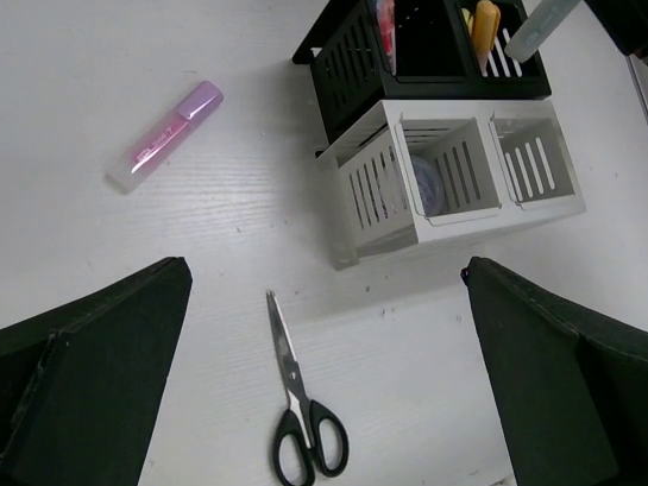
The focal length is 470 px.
The width across the pink highlighter at column 145, row 156 works out to 0.024 meters.
The longest measurement of the pink highlighter at column 145, row 156 is around 0.114 meters.
The yellow highlighter at column 486, row 16 and the pink highlighter at column 145, row 156 are 0.310 meters apart.
